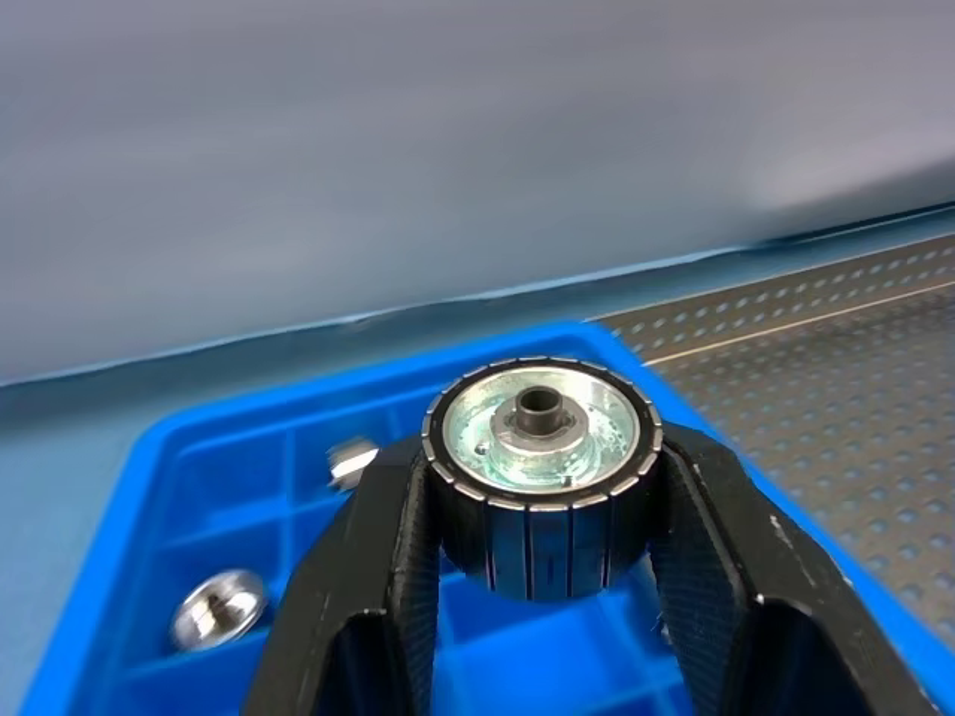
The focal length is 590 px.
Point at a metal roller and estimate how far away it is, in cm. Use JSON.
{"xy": [542, 446], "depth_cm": 8.4}
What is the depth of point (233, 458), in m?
0.26
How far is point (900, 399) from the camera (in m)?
0.33
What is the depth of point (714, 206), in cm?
49.9
